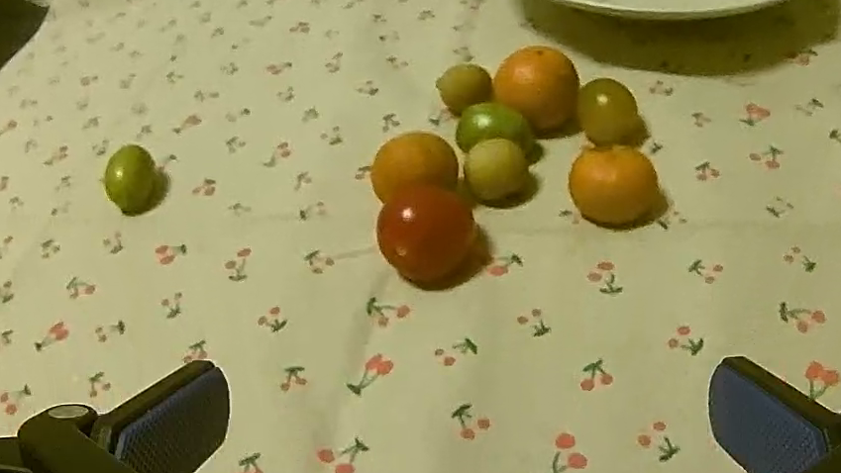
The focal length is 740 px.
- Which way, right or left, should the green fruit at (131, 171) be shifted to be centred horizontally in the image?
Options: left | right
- right
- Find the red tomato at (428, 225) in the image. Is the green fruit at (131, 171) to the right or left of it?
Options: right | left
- left
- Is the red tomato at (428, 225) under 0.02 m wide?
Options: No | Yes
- No
